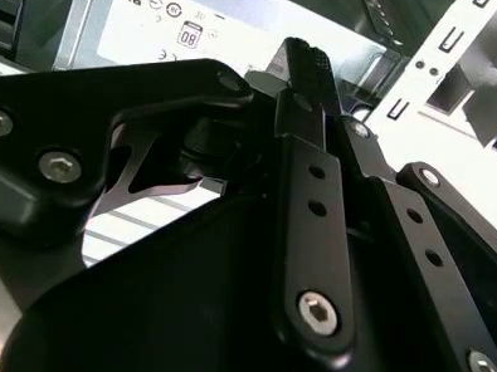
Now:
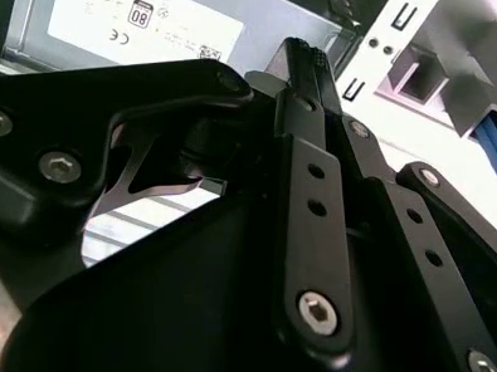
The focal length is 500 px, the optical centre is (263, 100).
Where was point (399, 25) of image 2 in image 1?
[446, 48]
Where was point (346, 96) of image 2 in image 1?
[390, 115]
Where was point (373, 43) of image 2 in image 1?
[419, 65]
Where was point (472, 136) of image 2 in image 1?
[495, 146]
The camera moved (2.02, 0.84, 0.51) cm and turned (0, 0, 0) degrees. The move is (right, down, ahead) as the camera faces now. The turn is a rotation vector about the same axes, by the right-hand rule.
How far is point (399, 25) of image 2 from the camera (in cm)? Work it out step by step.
Same point in image 1: (446, 48)
Lens distortion: small
Without the rotation = (446, 48) rotated by (0, 0, 0) degrees = (446, 48)
Shift in x = 446 - 399 = 47 px
Pixels from centre = 446 - 263 = 183 px
Depth = (focal length * move right - pixels from centre * move ahead) / shift = (500 * 2.02 - 183 * 0.51) / 47 = (1010 - 93.33) / 47 = 916.67 / 47 = 19.5 cm
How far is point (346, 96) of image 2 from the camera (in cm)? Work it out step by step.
Same point in image 1: (390, 115)
Lens distortion: small
Without the rotation = (390, 115) rotated by (0, 0, 0) degrees = (390, 115)
Shift in x = 390 - 346 = 44 px
Pixels from centre = 390 - 263 = 127 px
Depth = (focal length * move right - pixels from centre * move ahead) / shift = (500 * 2.02 - 127 * 0.51) / 44 = (1010 - 64.77) / 44 = 945.23 / 44 = 21.5 cm
